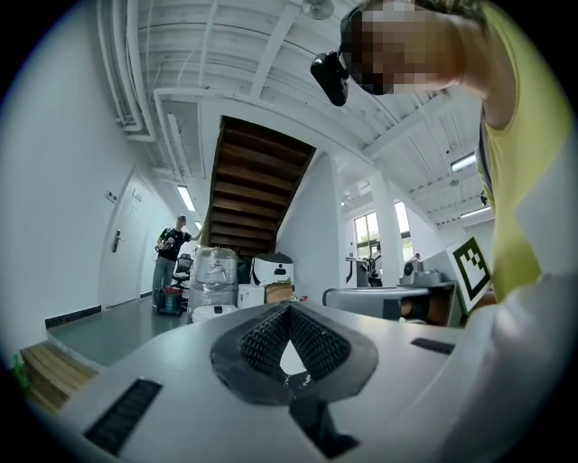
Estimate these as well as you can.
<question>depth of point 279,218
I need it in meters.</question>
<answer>2.47</answer>
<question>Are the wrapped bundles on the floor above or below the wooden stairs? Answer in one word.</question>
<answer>below</answer>
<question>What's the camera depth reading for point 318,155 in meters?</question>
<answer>1.89</answer>
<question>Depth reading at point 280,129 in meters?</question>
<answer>1.38</answer>
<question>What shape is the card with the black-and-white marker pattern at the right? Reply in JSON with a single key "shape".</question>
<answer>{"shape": "square"}</answer>
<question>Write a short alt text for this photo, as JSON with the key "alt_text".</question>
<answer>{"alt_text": "Fisheye view from a gripper in a white-walled room, with a person in a yellow top leaning in at the right and another person standing near a door in the background."}</answer>
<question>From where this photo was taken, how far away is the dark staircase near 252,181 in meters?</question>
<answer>1.96</answer>
